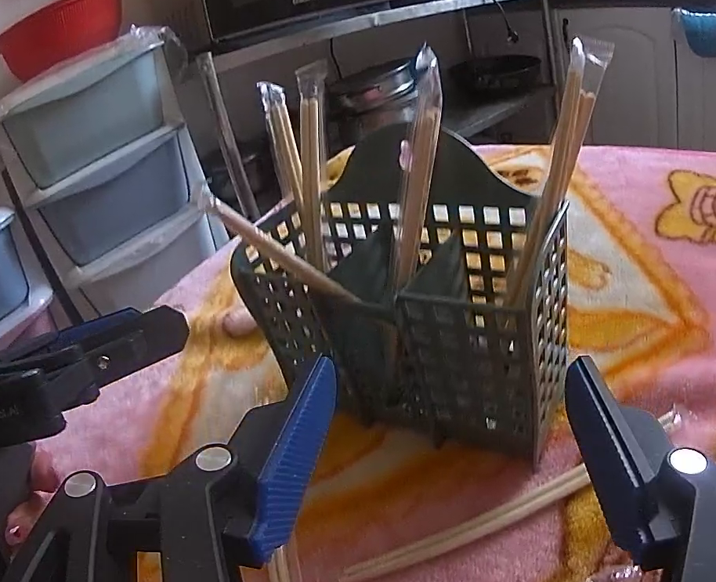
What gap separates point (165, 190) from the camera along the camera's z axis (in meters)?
0.833

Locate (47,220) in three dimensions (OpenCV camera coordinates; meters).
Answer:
(-0.563, -0.106, 0.723)

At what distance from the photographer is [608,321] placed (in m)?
0.298

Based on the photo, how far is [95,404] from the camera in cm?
38.8

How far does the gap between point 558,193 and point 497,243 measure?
0.057 m

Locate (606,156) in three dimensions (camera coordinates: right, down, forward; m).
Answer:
(0.302, -0.164, 0.516)

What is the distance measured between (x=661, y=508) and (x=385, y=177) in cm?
23.2

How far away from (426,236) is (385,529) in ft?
0.542

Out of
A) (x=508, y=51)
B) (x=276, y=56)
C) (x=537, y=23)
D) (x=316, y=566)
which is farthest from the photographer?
(x=508, y=51)

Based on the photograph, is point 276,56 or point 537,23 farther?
point 537,23

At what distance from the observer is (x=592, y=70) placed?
184mm

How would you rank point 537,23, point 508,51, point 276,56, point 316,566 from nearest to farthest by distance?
1. point 316,566
2. point 276,56
3. point 537,23
4. point 508,51

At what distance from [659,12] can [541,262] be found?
4.600ft

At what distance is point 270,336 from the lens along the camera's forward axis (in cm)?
29.8

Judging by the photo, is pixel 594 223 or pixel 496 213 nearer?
pixel 496 213

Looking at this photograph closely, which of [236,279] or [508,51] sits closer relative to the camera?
[236,279]

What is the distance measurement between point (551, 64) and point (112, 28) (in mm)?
1335

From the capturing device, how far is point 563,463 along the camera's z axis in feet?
0.743

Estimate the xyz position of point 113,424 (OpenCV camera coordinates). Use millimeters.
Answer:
(-210, 114, 359)

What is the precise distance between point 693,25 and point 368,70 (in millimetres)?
907

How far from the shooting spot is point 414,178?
181mm

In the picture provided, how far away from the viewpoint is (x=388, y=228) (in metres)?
0.284

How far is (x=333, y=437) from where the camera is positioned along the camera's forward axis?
0.293 m
